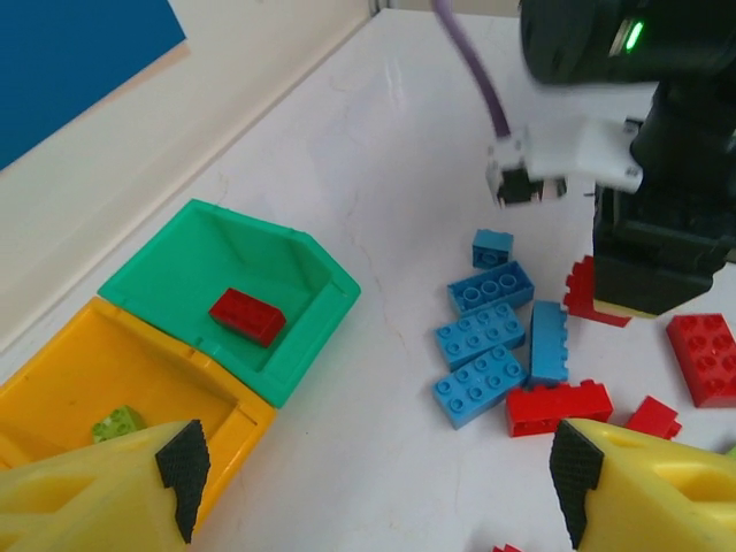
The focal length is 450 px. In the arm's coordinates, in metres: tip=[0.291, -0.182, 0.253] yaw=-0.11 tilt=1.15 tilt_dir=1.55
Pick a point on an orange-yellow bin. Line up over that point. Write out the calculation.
Orange-yellow bin: at (108, 361)
Going straight down, the gripper lands: below the image
Offset right in the image ≈ -0.274 m
Offset up in the image ≈ 0.157 m
Image right, in the arm's axes = (cos(yaw), sin(yaw)) = (cos(-0.11), sin(-0.11)) = (0.994, -0.110)
Image up, in the arm's axes = (-sin(yaw), cos(yaw)) = (0.110, 0.994)
Move = offset right * image right + offset up * image up = -0.274 * (0.994, -0.110) + 0.157 * (0.110, 0.994) = (-0.255, 0.186) m
Goal = tip + move = (0.291, -0.182) + (-0.255, 0.186) = (0.036, 0.004) m
Length of the move = sqrt((-0.255)^2 + 0.186^2) = 0.316 m
Lined up before moving (within 0.02 m)? 0.316 >= 0.02, so no
